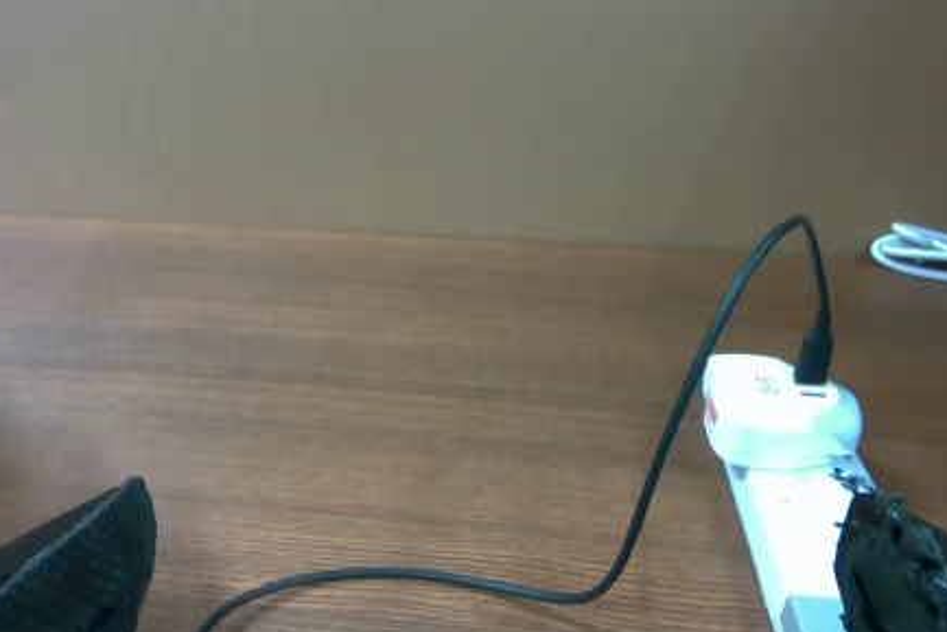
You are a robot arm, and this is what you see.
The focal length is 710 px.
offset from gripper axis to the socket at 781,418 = Right 132 millimetres and down 133 millimetres.
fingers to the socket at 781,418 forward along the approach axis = 202 millimetres.
